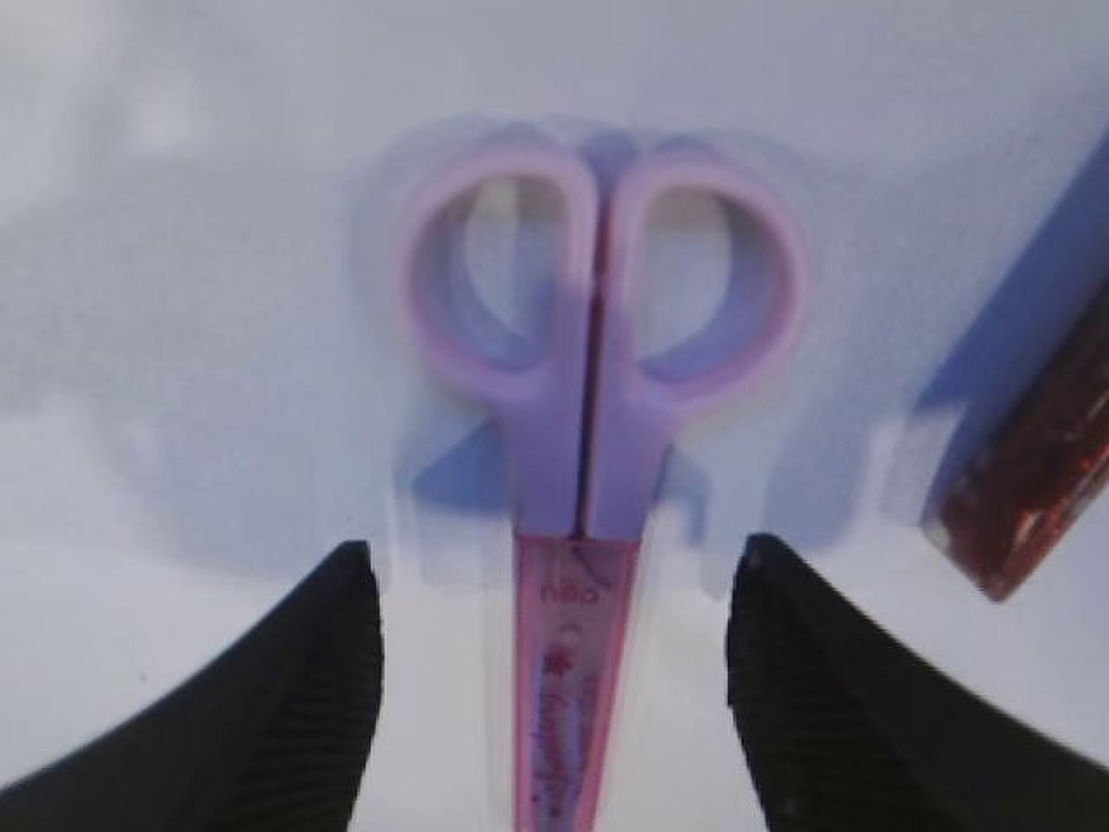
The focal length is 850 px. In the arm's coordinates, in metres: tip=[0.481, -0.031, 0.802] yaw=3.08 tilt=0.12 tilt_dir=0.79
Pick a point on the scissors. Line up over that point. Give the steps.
Scissors: pixel (598, 434)
Going straight down, the gripper lands at: (550, 556)
Offset right in the picture ≈ 0.006 m
Offset up in the picture ≈ 0.019 m
Picture right, in the arm's axes = (cos(yaw), sin(yaw)) = (cos(3.08), sin(3.08)) = (-0.998, 0.062)
Picture up, in the arm's axes = (-sin(yaw), cos(yaw)) = (-0.062, -0.998)
Move = offset right × picture right + offset up × picture up = 0.006 × (-0.998, 0.062) + 0.019 × (-0.062, -0.998) = (-0.007, -0.019) m
Target = tip + move = (0.481, -0.031) + (-0.007, -0.019) = (0.474, -0.050) m
Distance to move = √((-0.007)² + (-0.019)²) = 0.02025 m
Lined up to begin with (within 0.02 m)? 0.02025 ≥ 0.02, so no
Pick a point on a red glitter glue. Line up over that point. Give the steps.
Red glitter glue: pixel (1031, 477)
Going straight down, the gripper lands at: (550, 556)
Offset right in the picture ≈ 0.061 m
Offset up in the picture ≈ 0.019 m
Picture right, in the arm's axes = (cos(yaw), sin(yaw)) = (cos(3.08), sin(3.08)) = (-0.998, 0.062)
Picture up, in the arm's axes = (-sin(yaw), cos(yaw)) = (-0.062, -0.998)
Move = offset right × picture right + offset up × picture up = 0.061 × (-0.998, 0.062) + 0.019 × (-0.062, -0.998) = (-0.062, -0.015) m
Target = tip + move = (0.481, -0.031) + (-0.062, -0.015) = (0.419, -0.046) m
Distance to move = √((-0.062)² + (-0.015)²) = 0.064 m
Lined up to begin with (within 0.02 m)? 0.064 ≥ 0.02, so no
